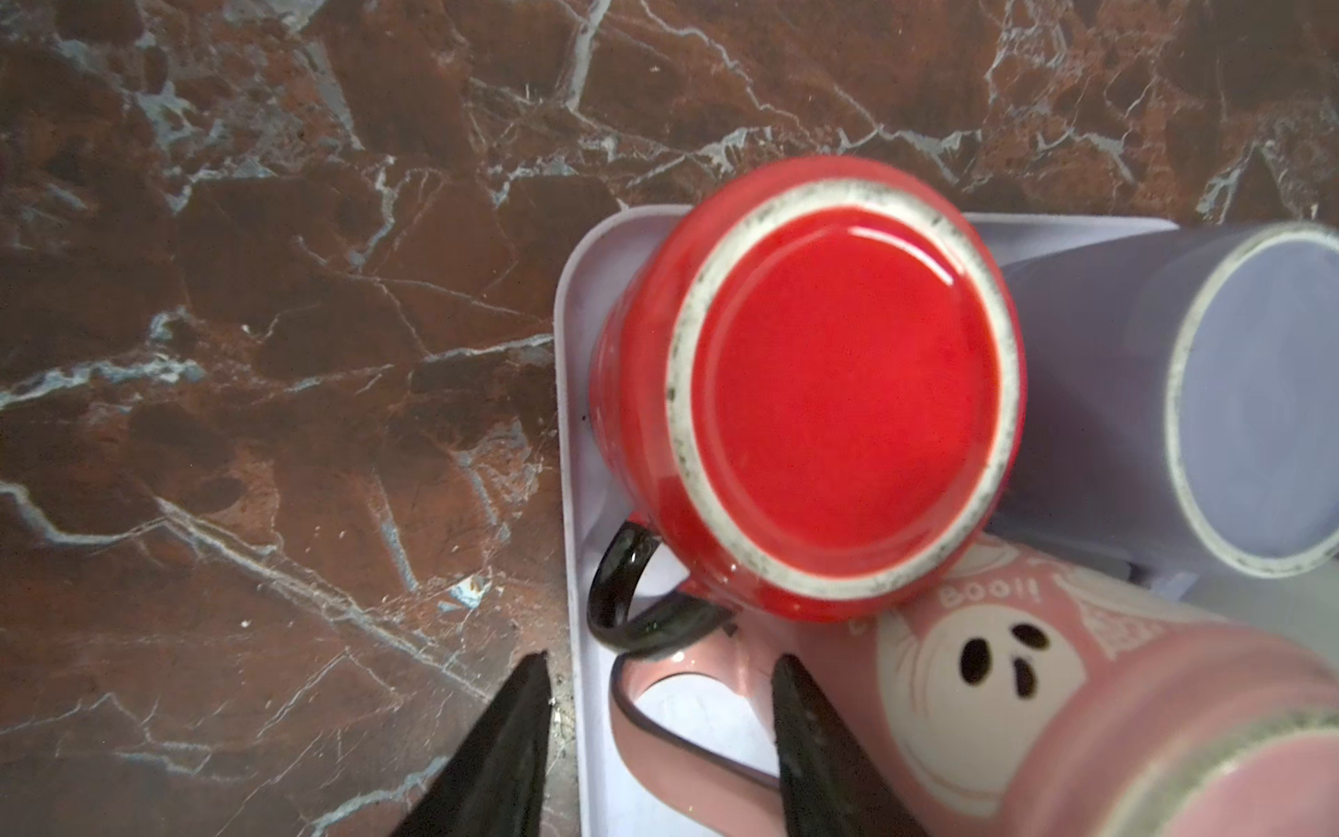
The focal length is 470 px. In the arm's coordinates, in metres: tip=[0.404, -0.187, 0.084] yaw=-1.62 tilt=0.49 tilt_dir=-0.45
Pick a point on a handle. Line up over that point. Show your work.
Handle: at (681, 617)
Going straight down, the gripper lands at: (652, 657)
Error right in the image ≈ 0.004 m
Error up in the image ≈ 0.012 m
Image right, in the arm's axes = (cos(yaw), sin(yaw)) = (cos(-1.62), sin(-1.62)) = (-0.049, -0.999)
Image up, in the arm's axes = (-sin(yaw), cos(yaw)) = (0.999, -0.049)
Move = error right × image right + error up × image up = 0.004 × (-0.049, -0.999) + 0.012 × (0.999, -0.049) = (0.012, -0.005) m
Goal = tip + move = (0.404, -0.187) + (0.012, -0.005) = (0.416, -0.192) m
Length of the move = √(0.012² + (-0.005)²) = 0.013 m
Lined up already (within 0.02 m)? 0.013 < 0.02, so yes
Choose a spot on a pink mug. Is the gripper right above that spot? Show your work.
Pink mug: at (1048, 702)
Going straight down, the gripper lands at: (652, 657)
Error right in the image ≈ 0.053 m
Error up in the image ≈ 0.011 m, ignoring height (the point only appears below the landing spot because of the viewpoint)
Image right, in the arm's axes = (cos(yaw), sin(yaw)) = (cos(-1.62), sin(-1.62)) = (-0.049, -0.999)
Image up, in the arm's axes = (-sin(yaw), cos(yaw)) = (0.999, -0.049)
Move = error right × image right + error up × image up = 0.053 × (-0.049, -0.999) + 0.011 × (0.999, -0.049) = (0.008, -0.053) m
Goal = tip + move = (0.404, -0.187) + (0.008, -0.053) = (0.412, -0.240) m
Length of the move = √(0.008² + (-0.053)²) = 0.054 m
Lined up (within 0.02 m)? 0.054 ≥ 0.02, so no
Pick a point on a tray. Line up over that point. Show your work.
Tray: at (690, 704)
Going straight down, the gripper lands at: (652, 657)
Error right in the image ≈ 0.025 m
Error up in the image ≈ -0.049 m
Image right, in the arm's axes = (cos(yaw), sin(yaw)) = (cos(-1.62), sin(-1.62)) = (-0.049, -0.999)
Image up, in the arm's axes = (-sin(yaw), cos(yaw)) = (0.999, -0.049)
Move = error right × image right + error up × image up = 0.025 × (-0.049, -0.999) + (-0.049) × (0.999, -0.049) = (-0.050, -0.023) m
Goal = tip + move = (0.404, -0.187) + (-0.050, -0.023) = (0.354, -0.210) m
Length of the move = √((-0.050)² + (-0.023)²) = 0.055 m
Lined up already (within 0.02 m)? 0.055 ≥ 0.02, so no
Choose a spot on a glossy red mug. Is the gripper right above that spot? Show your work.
Glossy red mug: at (806, 364)
Going straight down, the gripper lands at: (652, 657)
Error right in the image ≈ 0.024 m
Error up in the image ≈ 0.060 m
Image right, in the arm's axes = (cos(yaw), sin(yaw)) = (cos(-1.62), sin(-1.62)) = (-0.049, -0.999)
Image up, in the arm's axes = (-sin(yaw), cos(yaw)) = (0.999, -0.049)
Move = error right × image right + error up × image up = 0.024 × (-0.049, -0.999) + 0.060 × (0.999, -0.049) = (0.059, -0.027) m
Goal = tip + move = (0.404, -0.187) + (0.059, -0.027) = (0.463, -0.214) m
Length of the move = √(0.059² + (-0.027)²) = 0.065 m
Lined up (within 0.02 m)? 0.065 ≥ 0.02, so no
